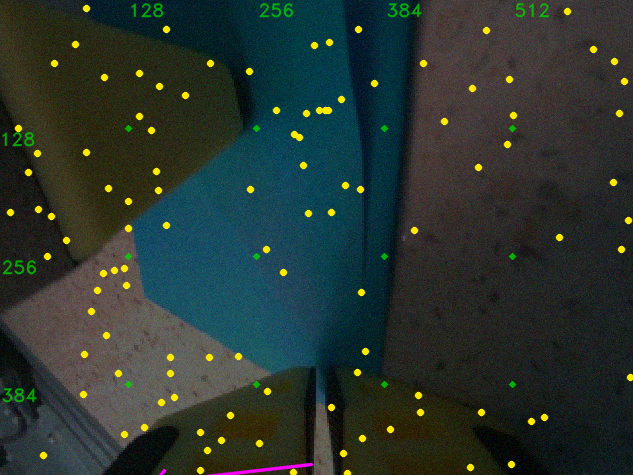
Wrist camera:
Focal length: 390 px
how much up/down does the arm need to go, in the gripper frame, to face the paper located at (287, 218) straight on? Up by 41 mm.
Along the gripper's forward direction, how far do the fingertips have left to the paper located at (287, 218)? 6 mm.
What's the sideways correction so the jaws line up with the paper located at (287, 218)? Left by 8 mm.
